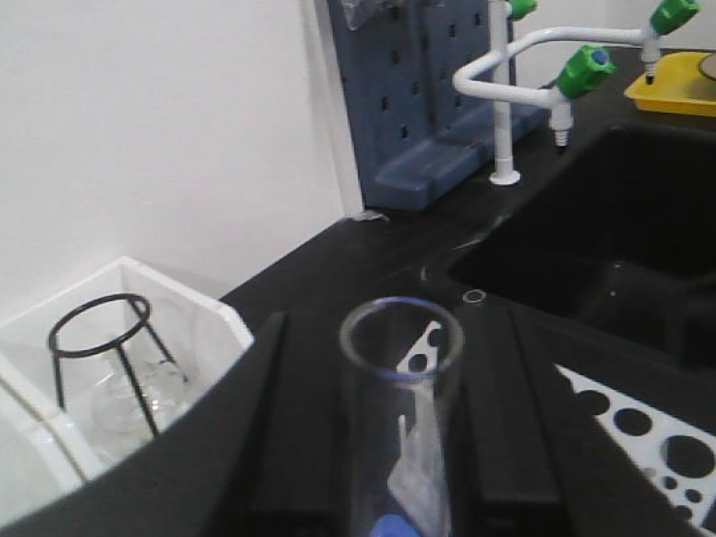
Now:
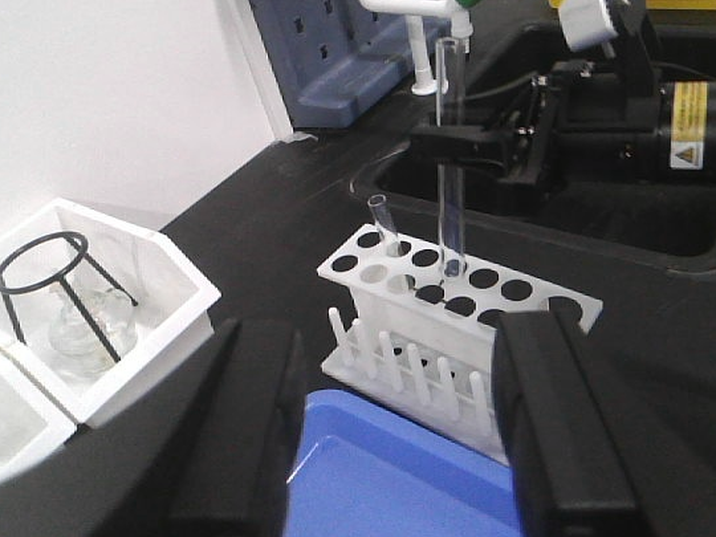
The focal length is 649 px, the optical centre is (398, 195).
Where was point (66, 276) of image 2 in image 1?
[124, 344]
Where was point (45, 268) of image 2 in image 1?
[102, 332]
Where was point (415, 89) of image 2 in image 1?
[493, 178]
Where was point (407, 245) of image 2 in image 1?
hidden
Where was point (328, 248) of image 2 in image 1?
[401, 343]
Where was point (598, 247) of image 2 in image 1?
[710, 377]
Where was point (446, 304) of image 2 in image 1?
hidden
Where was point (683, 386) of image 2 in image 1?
out of view
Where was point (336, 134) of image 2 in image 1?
[408, 217]
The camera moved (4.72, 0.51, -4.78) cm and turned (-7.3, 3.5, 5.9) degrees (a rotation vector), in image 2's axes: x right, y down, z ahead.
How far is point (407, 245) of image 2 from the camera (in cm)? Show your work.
In image 1: hidden, so can't triangulate
Estimated depth ≈ 55.9 cm
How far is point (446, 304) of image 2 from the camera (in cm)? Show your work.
In image 1: hidden, so can't triangulate
Estimated depth ≈ 48.9 cm
